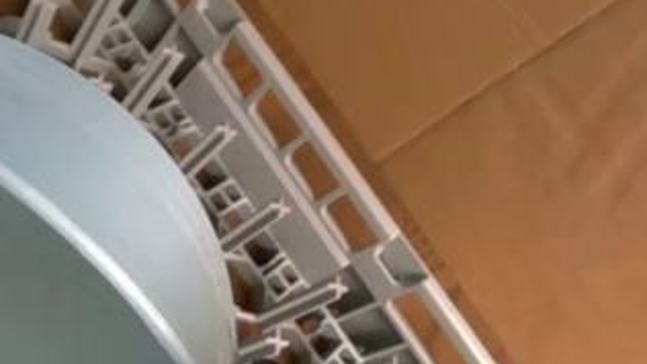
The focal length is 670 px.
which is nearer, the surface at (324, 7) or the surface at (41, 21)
surface at (41, 21)
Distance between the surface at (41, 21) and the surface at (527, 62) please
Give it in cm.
31.4
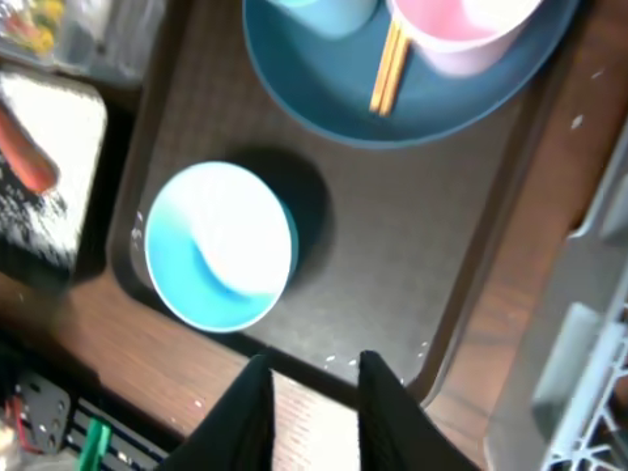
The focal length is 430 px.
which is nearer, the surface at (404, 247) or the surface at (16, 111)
surface at (404, 247)
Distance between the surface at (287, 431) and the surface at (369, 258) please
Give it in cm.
15.8
